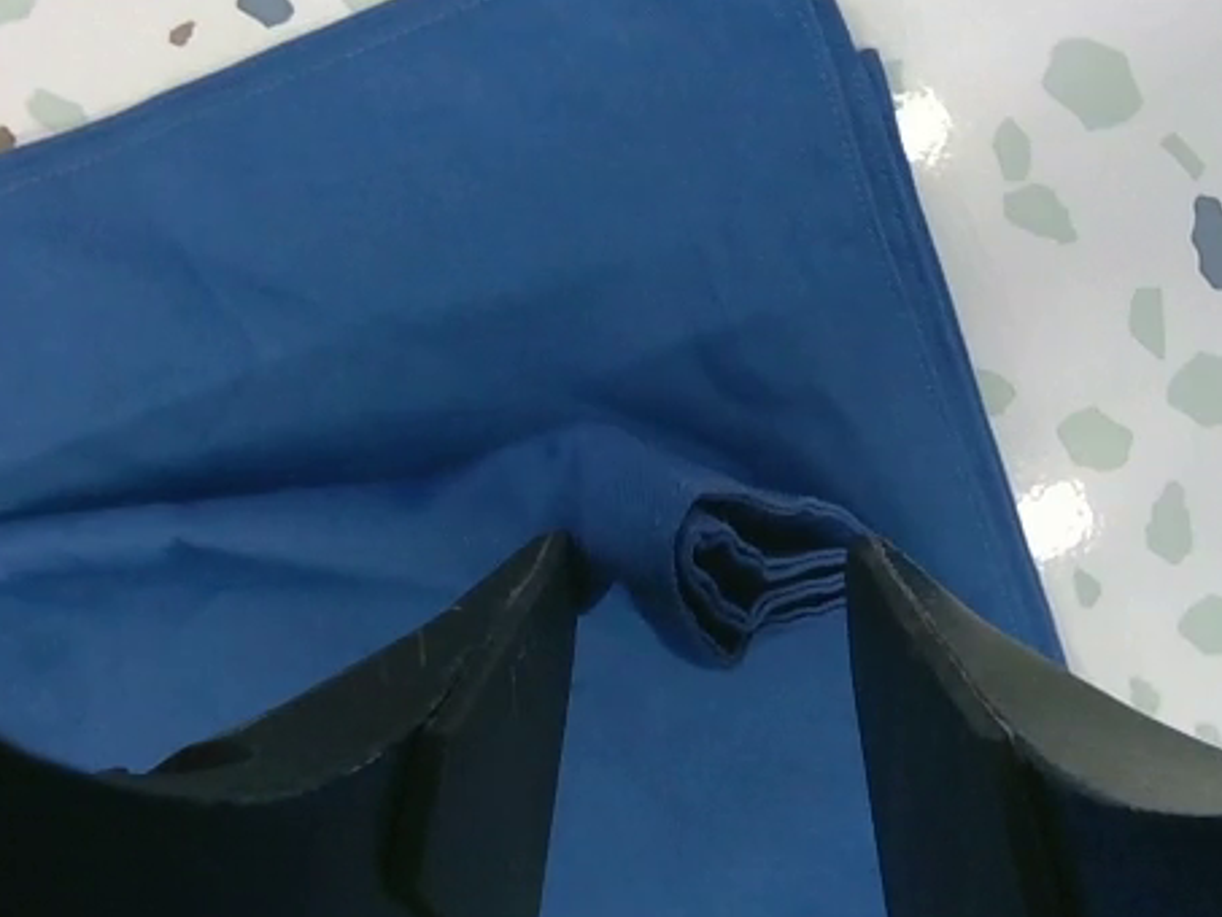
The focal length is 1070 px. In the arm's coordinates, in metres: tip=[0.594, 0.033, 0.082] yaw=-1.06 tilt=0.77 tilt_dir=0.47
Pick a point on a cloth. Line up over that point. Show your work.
Cloth: pixel (546, 244)
Spot straight below the gripper: (704, 519)
Error right in the image ~ -0.029 m
Error up in the image ~ 0.047 m
Image right, in the arm's axes = (cos(yaw), sin(yaw)) = (cos(-1.06), sin(-1.06)) = (0.489, -0.872)
Image up, in the arm's axes = (-sin(yaw), cos(yaw)) = (0.872, 0.489)
Move = error right * image right + error up * image up = -0.029 * (0.489, -0.872) + 0.047 * (0.872, 0.489) = (0.027, 0.048) m
Target = tip + move = (0.594, 0.033) + (0.027, 0.048) = (0.621, 0.081) m
Distance to move = sqrt(0.027**2 + 0.048**2) = 0.055 m
Lined up to begin with (within 0.02 m)? 0.055 >= 0.02, so no
